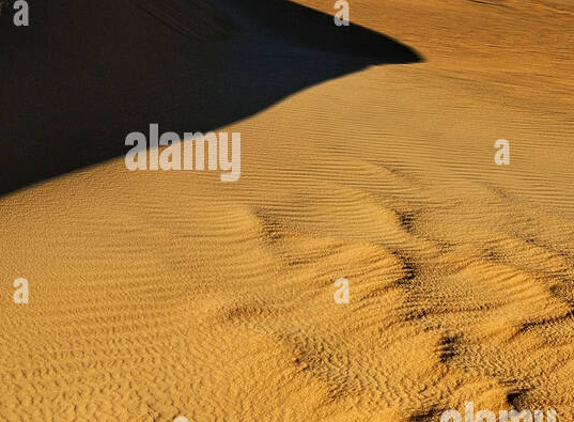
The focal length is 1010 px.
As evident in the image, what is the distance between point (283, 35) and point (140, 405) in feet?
33.4

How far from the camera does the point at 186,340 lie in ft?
16.2

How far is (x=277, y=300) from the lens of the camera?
527 centimetres

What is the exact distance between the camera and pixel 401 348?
15.4ft

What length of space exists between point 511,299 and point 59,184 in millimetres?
3614

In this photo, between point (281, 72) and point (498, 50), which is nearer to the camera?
point (281, 72)

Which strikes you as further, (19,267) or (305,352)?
(19,267)

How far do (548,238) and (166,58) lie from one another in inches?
220

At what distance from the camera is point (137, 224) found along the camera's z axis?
6447 mm

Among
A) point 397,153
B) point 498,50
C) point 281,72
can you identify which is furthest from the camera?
point 498,50

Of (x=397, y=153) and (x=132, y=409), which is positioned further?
(x=397, y=153)

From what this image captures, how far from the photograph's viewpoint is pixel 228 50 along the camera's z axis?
11.8 metres

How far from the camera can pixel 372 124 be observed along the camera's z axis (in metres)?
8.89

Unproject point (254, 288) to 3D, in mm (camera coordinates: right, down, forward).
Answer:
(-176, 420, 5436)

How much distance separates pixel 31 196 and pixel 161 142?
1547 millimetres

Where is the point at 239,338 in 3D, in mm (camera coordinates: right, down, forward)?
(-231, 617, 4898)

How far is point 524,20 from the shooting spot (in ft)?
53.3

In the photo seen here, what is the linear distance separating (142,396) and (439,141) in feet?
15.1

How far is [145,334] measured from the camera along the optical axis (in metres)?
5.02

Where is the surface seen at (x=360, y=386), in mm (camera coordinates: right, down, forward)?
(313, 757, 4414)

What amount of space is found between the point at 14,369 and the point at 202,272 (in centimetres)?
130

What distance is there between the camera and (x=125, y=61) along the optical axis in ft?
32.7

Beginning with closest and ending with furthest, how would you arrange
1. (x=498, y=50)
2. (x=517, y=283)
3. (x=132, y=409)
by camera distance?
(x=132, y=409) < (x=517, y=283) < (x=498, y=50)
